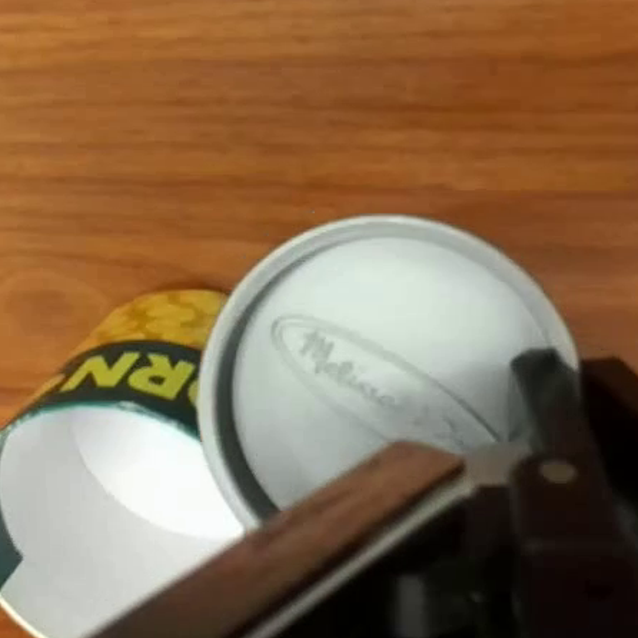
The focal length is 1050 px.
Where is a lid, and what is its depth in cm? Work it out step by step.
Location: (378, 325)
Endpoints: (198, 404), (542, 292)
Apparent size = √((542 − 198)² + (404 − 292)²) = 362 px
True size ≈ 6.1 cm
Depth = focal length × true size / apparent size = 1050 × 6.1 / 362 = 17.7 cm
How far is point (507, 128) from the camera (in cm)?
21.0
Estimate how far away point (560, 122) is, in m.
0.21
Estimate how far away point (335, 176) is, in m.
0.22
